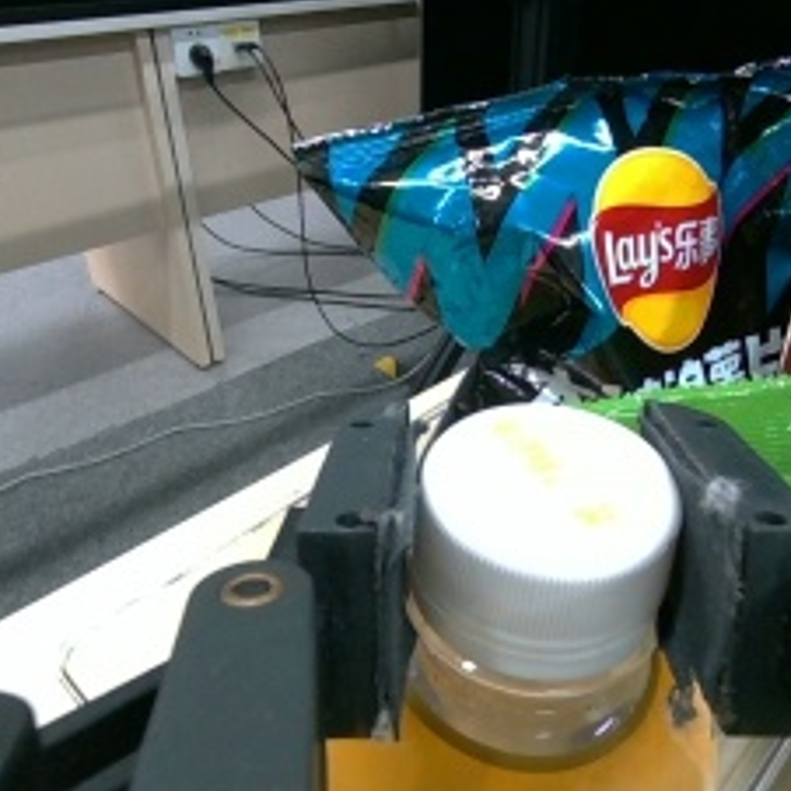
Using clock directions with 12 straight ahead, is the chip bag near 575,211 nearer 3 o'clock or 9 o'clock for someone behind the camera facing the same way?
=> 3 o'clock
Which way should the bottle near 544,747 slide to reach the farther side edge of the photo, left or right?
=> left
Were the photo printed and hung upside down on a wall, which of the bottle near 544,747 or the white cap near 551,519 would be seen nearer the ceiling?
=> the bottle
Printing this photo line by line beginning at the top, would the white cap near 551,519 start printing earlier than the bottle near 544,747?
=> yes
